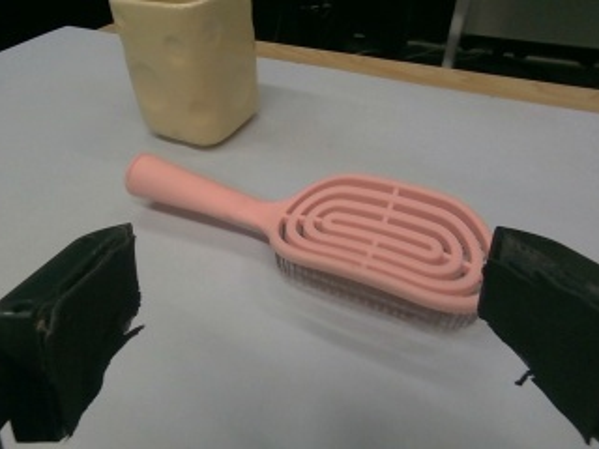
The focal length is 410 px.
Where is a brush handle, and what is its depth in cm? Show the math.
Location: (158, 182)
Opposite edges: (192, 210), (202, 176)
Size in the image = √((202 - 192)² + (210 - 176)²) = 35 px
True size ≈ 2.2 cm
Distance from the camera = focal length × true size / size in the image = 410 × 2.2 / 35 = 25.8 cm
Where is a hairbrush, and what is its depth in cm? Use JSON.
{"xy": [379, 240], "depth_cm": 20.3}
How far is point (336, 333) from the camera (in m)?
0.202
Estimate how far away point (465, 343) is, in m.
0.194
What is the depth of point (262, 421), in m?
0.174
